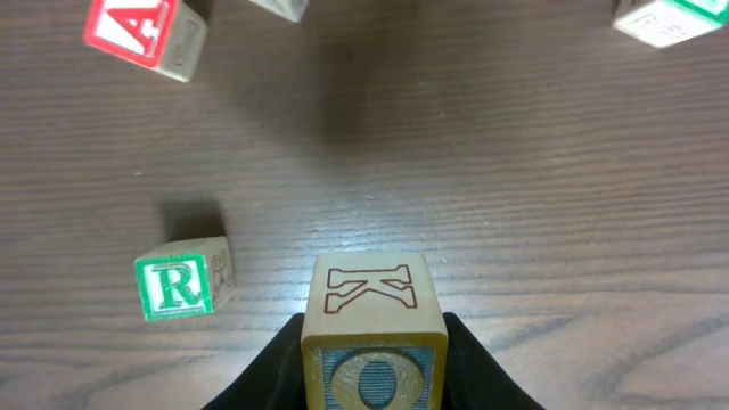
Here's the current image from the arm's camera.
distance camera to the spot at pixel (682, 253) - 195 millimetres
camera depth of the spot at pixel (283, 264) - 188 millimetres
viewer distance to the spot at pixel (418, 201) - 186 millimetres
